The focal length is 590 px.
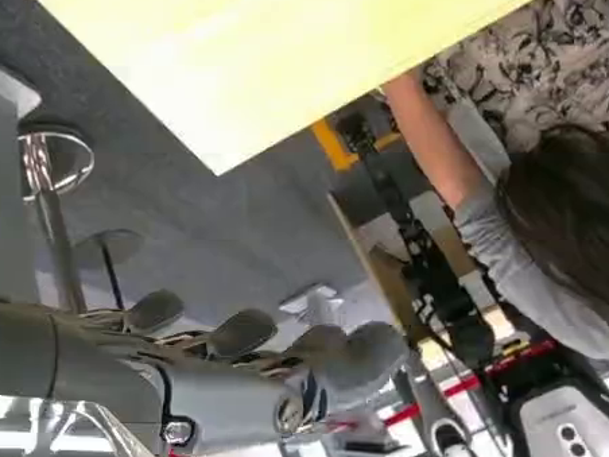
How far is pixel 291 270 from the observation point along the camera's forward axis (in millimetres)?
2944

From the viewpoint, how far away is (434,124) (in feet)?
2.811

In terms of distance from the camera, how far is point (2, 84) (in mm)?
1250

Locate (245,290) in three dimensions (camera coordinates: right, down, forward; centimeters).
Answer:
(-30.2, 30.9, 293.1)

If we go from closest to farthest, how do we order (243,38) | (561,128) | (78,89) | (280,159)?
(243,38), (561,128), (78,89), (280,159)

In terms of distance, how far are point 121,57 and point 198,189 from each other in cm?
159.0

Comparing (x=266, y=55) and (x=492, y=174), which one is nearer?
(x=266, y=55)

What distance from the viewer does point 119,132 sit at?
5.214ft

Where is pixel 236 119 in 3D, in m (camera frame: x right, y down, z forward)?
(-0.067, -0.105, 0.554)

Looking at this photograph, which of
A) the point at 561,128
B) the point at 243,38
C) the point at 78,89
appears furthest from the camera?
the point at 78,89

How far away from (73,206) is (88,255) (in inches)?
12.33

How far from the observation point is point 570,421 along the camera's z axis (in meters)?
1.584

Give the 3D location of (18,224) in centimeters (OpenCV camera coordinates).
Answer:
(-58.6, -0.7, 112.9)

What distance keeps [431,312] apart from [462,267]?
226 mm

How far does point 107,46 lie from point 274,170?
169.4cm

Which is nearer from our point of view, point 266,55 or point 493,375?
point 266,55

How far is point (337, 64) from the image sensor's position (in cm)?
55.0

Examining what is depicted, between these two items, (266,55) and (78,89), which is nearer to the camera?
(266,55)

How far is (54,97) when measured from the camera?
1384 millimetres

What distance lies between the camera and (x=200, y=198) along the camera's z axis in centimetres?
204.6

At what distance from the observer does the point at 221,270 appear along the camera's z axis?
2615mm

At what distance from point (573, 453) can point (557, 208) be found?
1.056 m

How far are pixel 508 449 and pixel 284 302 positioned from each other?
1746 millimetres
